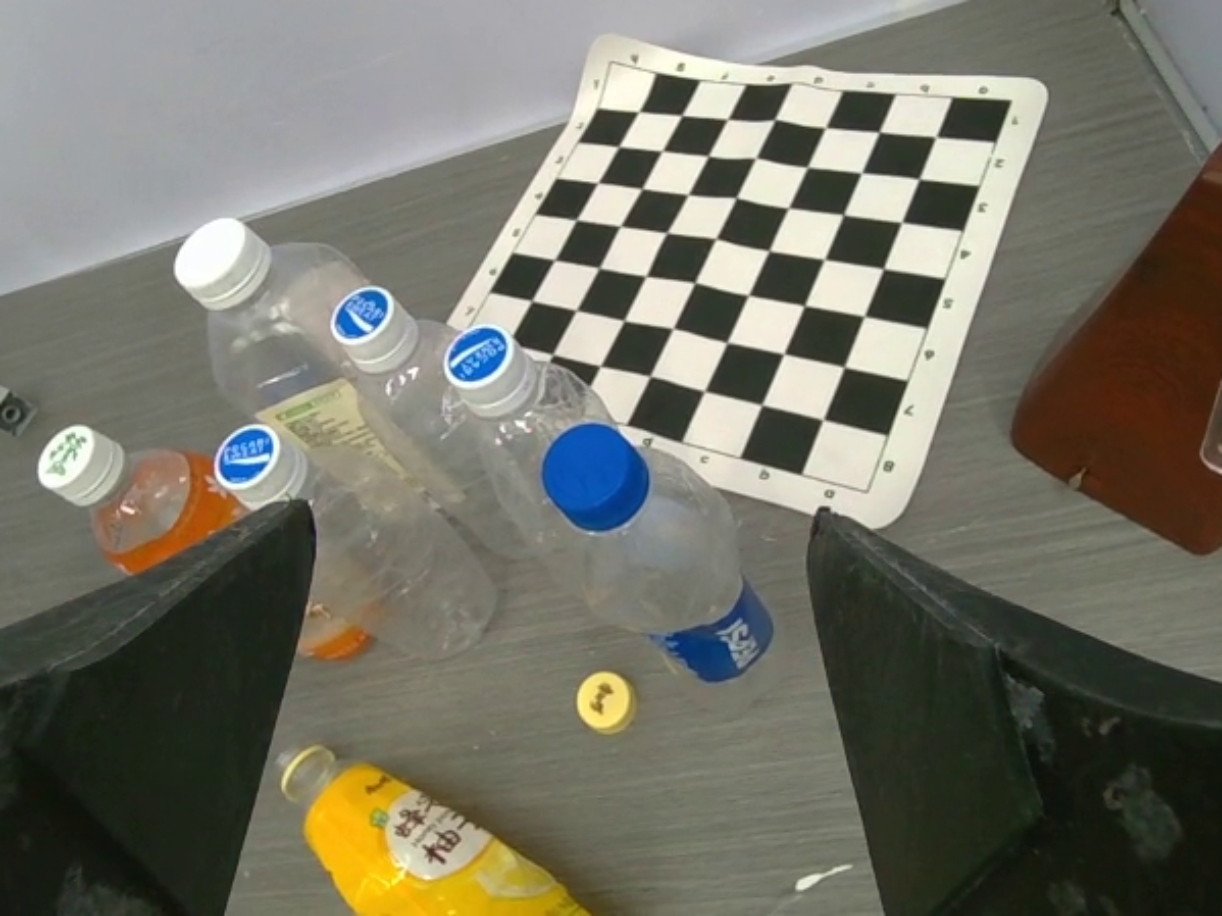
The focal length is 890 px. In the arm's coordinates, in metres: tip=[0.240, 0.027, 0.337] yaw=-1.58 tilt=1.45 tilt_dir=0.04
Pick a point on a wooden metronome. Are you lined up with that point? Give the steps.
Wooden metronome: pixel (1176, 380)
Spot straight below the gripper: (799, 813)
Gap right in the picture ≈ 0.180 m
Gap up in the picture ≈ 0.140 m
Picture right, in the arm's axes = (cos(yaw), sin(yaw)) = (cos(-1.58), sin(-1.58)) = (-0.009, -1.000)
Picture up, in the arm's axes = (-sin(yaw), cos(yaw)) = (1.000, -0.009)
Move = gap right × picture right + gap up × picture up = 0.180 × (-0.009, -1.000) + 0.140 × (1.000, -0.009) = (0.138, -0.181) m
Target = tip + move = (0.240, 0.027) + (0.138, -0.181) = (0.378, -0.154) m
Distance to move = √(0.138² + (-0.181)²) = 0.228 m
Lined up (within 0.02 m)? 0.228 ≥ 0.02, so no
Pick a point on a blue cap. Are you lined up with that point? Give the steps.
Blue cap: pixel (594, 466)
Spot straight below the gripper: (799, 813)
Gap right in the picture ≈ -0.024 m
Gap up in the picture ≈ 0.067 m
Picture right, in the arm's axes = (cos(yaw), sin(yaw)) = (cos(-1.58), sin(-1.58)) = (-0.009, -1.000)
Picture up, in the arm's axes = (-sin(yaw), cos(yaw)) = (1.000, -0.009)
Move = gap right × picture right + gap up × picture up = -0.024 × (-0.009, -1.000) + 0.067 × (1.000, -0.009) = (0.067, 0.023) m
Target = tip + move = (0.240, 0.027) + (0.067, 0.023) = (0.307, 0.050) m
Distance to move = √(0.067² + 0.023²) = 0.071 m
Lined up (within 0.02 m)? 0.071 ≥ 0.02, so no
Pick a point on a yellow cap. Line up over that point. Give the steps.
Yellow cap: pixel (606, 692)
Spot straight below the gripper: (799, 813)
Gap right in the picture ≈ -0.092 m
Gap up in the picture ≈ 0.062 m
Picture right, in the arm's axes = (cos(yaw), sin(yaw)) = (cos(-1.58), sin(-1.58)) = (-0.009, -1.000)
Picture up, in the arm's axes = (-sin(yaw), cos(yaw)) = (1.000, -0.009)
Move = gap right × picture right + gap up × picture up = -0.092 × (-0.009, -1.000) + 0.062 × (1.000, -0.009) = (0.063, 0.091) m
Target = tip + move = (0.240, 0.027) + (0.063, 0.091) = (0.303, 0.118) m
Distance to move = √(0.063² + 0.091²) = 0.111 m
Lined up before the move (within 0.02 m)? 0.111 ≥ 0.02, so no
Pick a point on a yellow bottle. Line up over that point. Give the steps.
Yellow bottle: pixel (413, 863)
Spot straight below the gripper: (799, 813)
Gap right in the picture ≈ -0.171 m
Gap up in the picture ≈ -0.023 m
Picture right, in the arm's axes = (cos(yaw), sin(yaw)) = (cos(-1.58), sin(-1.58)) = (-0.009, -1.000)
Picture up, in the arm's axes = (-sin(yaw), cos(yaw)) = (1.000, -0.009)
Move = gap right × picture right + gap up × picture up = -0.171 × (-0.009, -1.000) + (-0.023) × (1.000, -0.009) = (-0.021, 0.171) m
Target = tip + move = (0.240, 0.027) + (-0.021, 0.171) = (0.219, 0.198) m
Distance to move = √((-0.021)² + 0.171²) = 0.172 m
Lined up before the move (within 0.02 m)? 0.172 ≥ 0.02, so no
